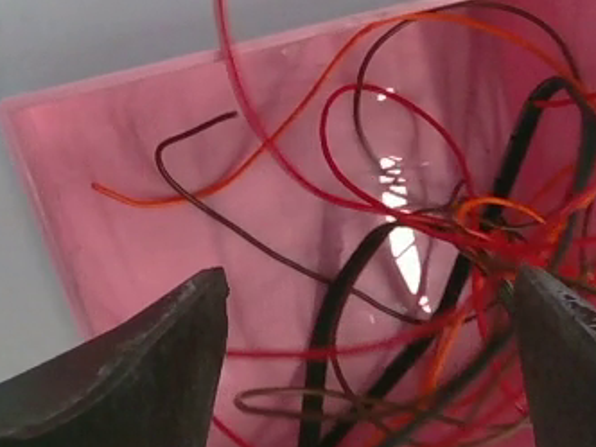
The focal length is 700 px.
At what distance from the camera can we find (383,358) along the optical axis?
254 mm

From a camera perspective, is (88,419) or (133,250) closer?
(88,419)

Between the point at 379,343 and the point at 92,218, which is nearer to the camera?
the point at 92,218

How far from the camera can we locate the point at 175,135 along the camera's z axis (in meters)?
0.22

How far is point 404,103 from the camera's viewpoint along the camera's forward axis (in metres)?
0.24

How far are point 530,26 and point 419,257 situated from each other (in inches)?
3.52

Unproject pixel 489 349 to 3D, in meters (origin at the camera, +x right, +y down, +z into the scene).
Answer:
(0.065, 0.042, 0.234)

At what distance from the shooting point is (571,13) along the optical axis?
0.672 ft

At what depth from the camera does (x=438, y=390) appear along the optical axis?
0.24 metres

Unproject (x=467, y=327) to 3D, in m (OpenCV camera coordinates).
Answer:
(0.064, 0.039, 0.262)

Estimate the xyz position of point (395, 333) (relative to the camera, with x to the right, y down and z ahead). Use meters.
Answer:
(0.036, 0.039, 0.255)

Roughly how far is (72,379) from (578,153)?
17.5 cm

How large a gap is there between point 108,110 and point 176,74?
2.2 cm

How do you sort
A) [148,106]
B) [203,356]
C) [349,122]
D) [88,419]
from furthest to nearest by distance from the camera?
1. [349,122]
2. [148,106]
3. [203,356]
4. [88,419]

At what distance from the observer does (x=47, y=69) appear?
209 mm

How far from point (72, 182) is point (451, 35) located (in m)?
0.13

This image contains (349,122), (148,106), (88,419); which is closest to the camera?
(88,419)

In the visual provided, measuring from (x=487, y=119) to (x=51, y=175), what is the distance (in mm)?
149

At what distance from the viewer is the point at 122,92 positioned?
20.8cm

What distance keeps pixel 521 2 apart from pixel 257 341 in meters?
0.14

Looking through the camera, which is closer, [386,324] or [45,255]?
[45,255]

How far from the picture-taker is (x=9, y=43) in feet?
0.67

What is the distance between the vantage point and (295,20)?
0.750ft
